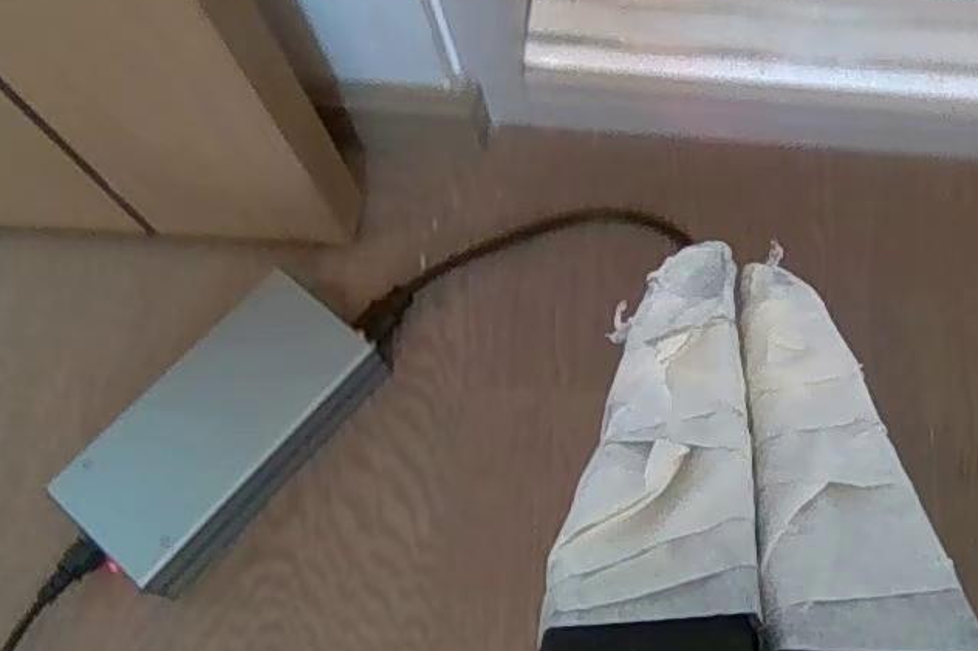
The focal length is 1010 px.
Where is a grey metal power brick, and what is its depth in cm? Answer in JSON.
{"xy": [220, 430], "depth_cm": 66.6}
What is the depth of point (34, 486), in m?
0.719
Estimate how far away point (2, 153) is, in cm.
66.2
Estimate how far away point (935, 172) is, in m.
0.790
